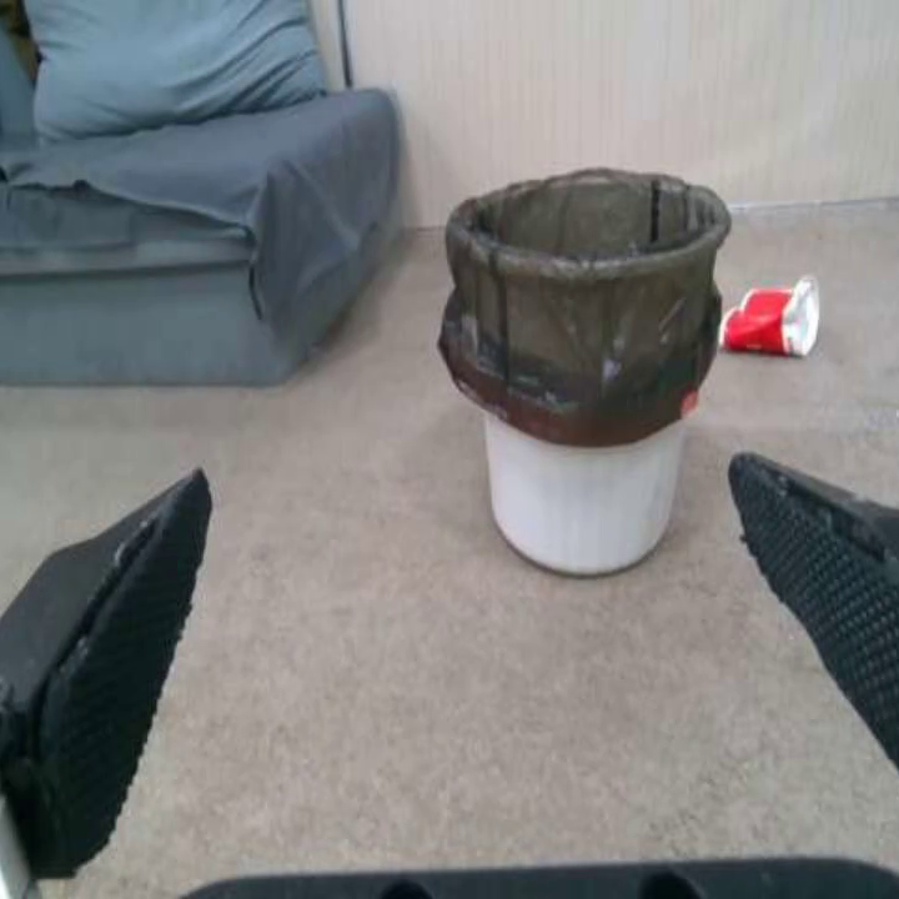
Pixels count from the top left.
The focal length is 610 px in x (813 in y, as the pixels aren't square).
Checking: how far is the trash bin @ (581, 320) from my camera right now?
About 52.4 centimeters.

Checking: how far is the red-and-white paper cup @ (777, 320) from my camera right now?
About 91.6 centimeters.

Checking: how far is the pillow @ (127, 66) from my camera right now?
About 138.7 centimeters.

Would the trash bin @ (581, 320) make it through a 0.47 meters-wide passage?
Yes.

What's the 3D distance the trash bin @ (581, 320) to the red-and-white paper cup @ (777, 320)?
About 57.2 centimeters.

